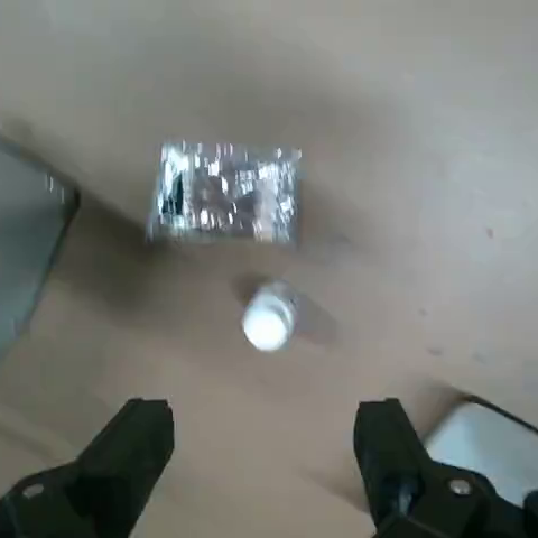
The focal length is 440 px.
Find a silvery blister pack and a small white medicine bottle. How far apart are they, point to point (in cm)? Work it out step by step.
Silvery blister pack: pixel (228, 193), depth ≈ 34.1 cm
Small white medicine bottle: pixel (268, 317), depth ≈ 30.4 cm
Difference in the image plane ≈ 10.0 cm
Depth difference = 34.1 - 30.4 = 3.7 cm
Total distance = √(difference in the image plane² + depth difference²) = √(10.0² + 3.7²) = 10.7 cm
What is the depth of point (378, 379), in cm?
37.0
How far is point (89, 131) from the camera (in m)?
0.344
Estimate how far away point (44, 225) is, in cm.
34.8
